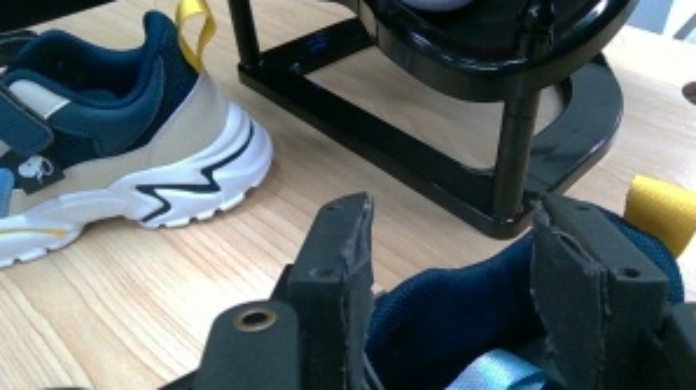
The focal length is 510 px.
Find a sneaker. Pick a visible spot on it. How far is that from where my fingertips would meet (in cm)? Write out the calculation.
Where the fingertips would meet: at (450, 234), depth ≈ 11.2 cm
Sneaker: at (92, 131), depth ≈ 24.2 cm
Forward = object depth - fingertip depth = 24.2 - 11.2 = 13.0 cm
Right of the fingertips ≈ -16.1 cm
Down from the fingertips ≈ -4.1 cm
Distance = sqrt(forward^2 + right^2 + down^2) = sqrt(13.0^2 + (-16.1)^2 + (-4.1)^2) = 21.1 cm
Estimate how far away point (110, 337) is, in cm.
23.7
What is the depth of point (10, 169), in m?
0.247
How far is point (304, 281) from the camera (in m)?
0.075
